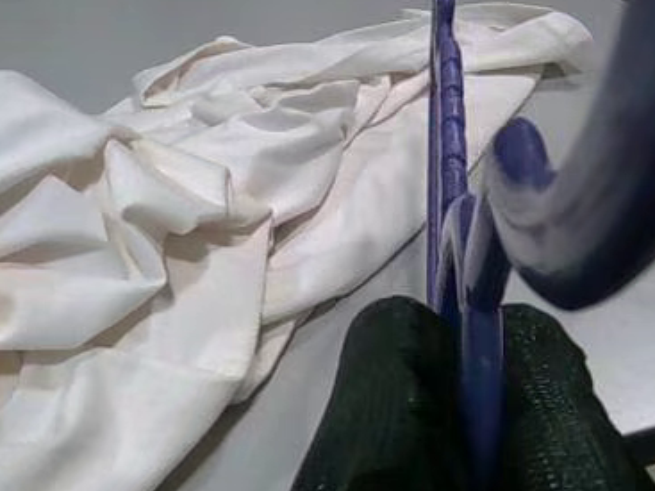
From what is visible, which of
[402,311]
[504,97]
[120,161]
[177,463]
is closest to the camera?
[402,311]

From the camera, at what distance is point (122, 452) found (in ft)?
0.57

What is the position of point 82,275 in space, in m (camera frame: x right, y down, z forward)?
(-0.066, 0.009, 0.201)

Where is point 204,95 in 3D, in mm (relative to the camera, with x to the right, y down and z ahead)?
(-67, -81, 404)

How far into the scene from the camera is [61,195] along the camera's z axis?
0.21 metres

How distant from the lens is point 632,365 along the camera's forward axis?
217 mm

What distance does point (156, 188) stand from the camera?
0.22 m

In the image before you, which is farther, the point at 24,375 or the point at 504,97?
the point at 504,97

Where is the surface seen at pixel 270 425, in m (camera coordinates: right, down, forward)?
(-0.016, 0.051, 0.204)

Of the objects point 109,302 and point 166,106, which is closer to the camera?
point 109,302

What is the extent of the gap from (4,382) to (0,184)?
0.05 metres

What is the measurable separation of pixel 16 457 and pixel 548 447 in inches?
5.47

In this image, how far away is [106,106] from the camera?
0.43 meters

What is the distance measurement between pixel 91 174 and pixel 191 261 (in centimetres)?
3.8

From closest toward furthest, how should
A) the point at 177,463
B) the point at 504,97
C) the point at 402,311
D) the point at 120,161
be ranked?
the point at 402,311 < the point at 177,463 < the point at 120,161 < the point at 504,97

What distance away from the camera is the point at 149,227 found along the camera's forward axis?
21.5 cm

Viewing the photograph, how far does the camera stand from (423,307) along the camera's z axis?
0.268 feet

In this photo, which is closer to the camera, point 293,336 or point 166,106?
point 293,336

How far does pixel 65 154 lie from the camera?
20.9 centimetres

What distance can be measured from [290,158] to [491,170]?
0.756 ft

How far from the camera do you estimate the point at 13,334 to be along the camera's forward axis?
179 millimetres

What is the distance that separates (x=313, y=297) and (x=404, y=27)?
0.887 feet
